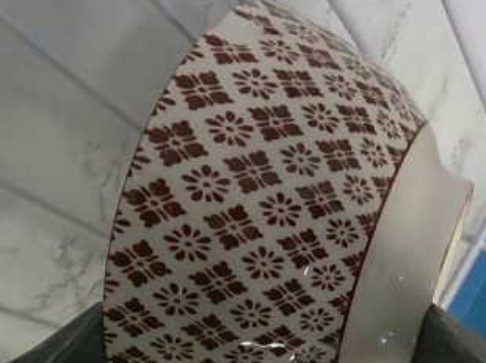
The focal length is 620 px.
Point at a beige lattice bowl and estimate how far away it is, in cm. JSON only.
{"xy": [292, 215], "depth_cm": 12.0}
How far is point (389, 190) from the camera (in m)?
0.13
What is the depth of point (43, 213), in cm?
18.1
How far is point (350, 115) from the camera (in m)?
0.13
